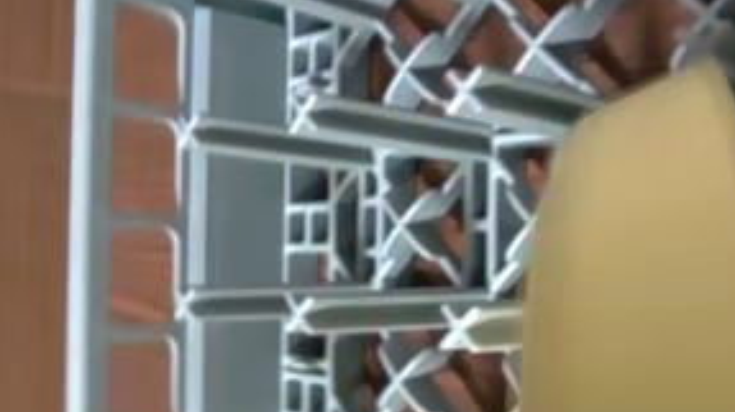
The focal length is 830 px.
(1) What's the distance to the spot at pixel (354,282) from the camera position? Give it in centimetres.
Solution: 30.9 centimetres.
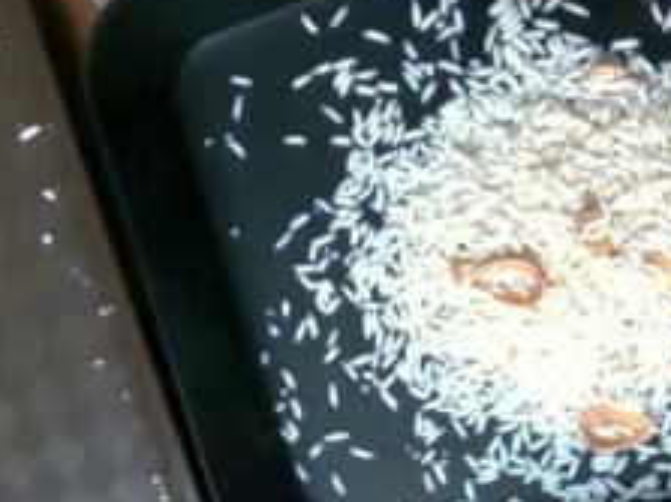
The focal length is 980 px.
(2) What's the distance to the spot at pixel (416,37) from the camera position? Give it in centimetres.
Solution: 26.6 centimetres.
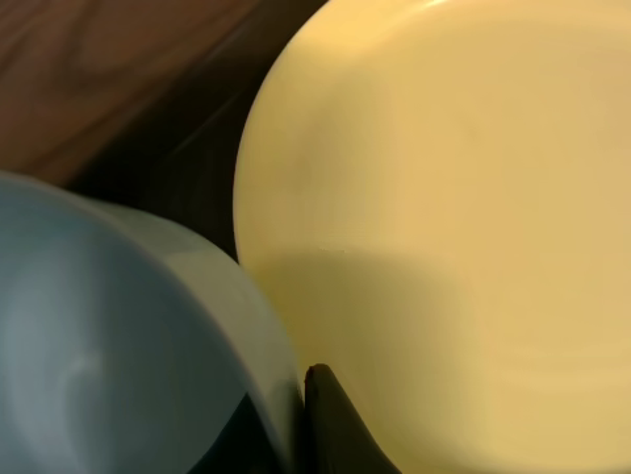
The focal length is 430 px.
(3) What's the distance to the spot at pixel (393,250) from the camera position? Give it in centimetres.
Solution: 13.5 centimetres.
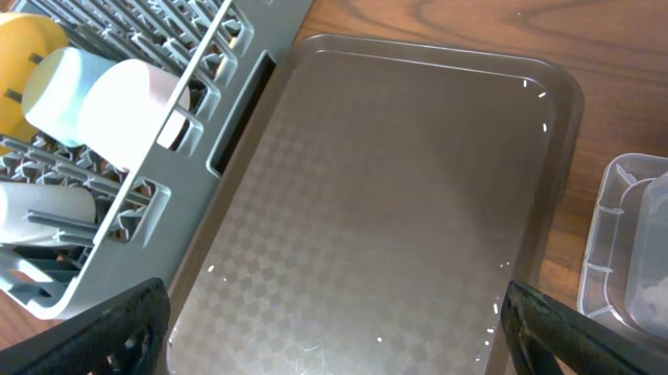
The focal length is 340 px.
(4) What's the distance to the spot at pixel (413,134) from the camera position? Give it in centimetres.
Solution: 32.3 centimetres.
